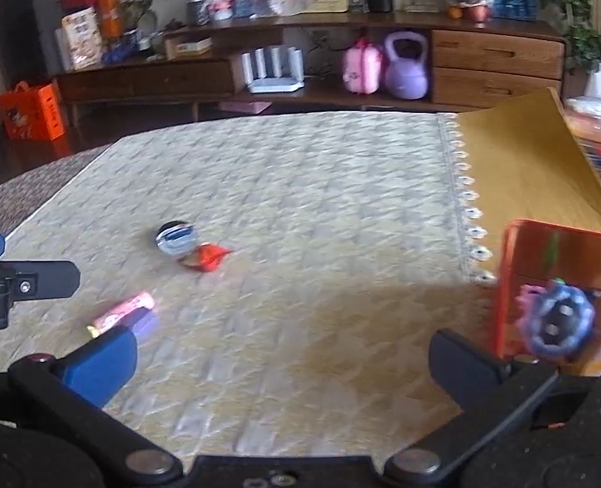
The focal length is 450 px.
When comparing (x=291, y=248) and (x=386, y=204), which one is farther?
(x=386, y=204)

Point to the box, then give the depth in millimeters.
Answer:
(596,240), 288 millimeters

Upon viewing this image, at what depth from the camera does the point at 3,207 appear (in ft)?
1.825

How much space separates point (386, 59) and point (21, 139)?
82.68 inches

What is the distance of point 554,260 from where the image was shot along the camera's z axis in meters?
0.314

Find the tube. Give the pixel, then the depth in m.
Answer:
(121,313), 0.337 m

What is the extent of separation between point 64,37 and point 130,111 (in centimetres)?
57.6

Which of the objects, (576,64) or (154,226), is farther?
(576,64)

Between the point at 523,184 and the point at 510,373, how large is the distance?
1.487 feet

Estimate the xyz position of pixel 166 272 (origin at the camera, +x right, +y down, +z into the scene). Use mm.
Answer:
(-121, 27, 399)

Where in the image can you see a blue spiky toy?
(559, 316)

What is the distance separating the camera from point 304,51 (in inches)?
76.42

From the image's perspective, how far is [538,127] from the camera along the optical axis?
0.545m

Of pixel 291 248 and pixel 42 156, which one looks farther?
pixel 42 156

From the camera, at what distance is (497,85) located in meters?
1.472

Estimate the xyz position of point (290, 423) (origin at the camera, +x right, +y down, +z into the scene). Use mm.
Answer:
(-6, 111, 264)

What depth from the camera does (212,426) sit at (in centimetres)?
26.4

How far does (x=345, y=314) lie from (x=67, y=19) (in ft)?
7.815

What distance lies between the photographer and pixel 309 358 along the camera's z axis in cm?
30.7

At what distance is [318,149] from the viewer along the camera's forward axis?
586 millimetres
